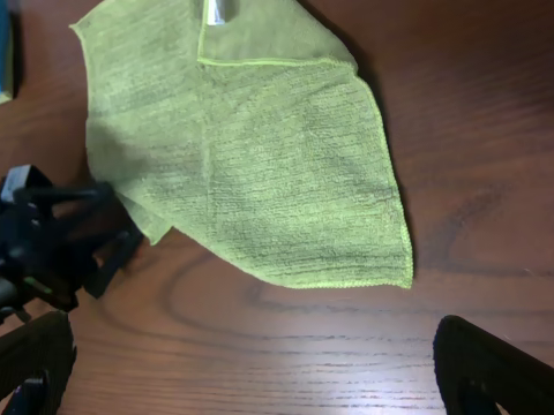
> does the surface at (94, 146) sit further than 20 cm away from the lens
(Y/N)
Y
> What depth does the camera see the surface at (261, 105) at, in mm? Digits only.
301
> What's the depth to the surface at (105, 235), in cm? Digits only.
33.4
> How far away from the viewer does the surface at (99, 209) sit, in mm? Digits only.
307
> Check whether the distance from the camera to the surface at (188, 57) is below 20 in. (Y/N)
Y
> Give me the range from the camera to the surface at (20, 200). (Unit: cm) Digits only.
28.9
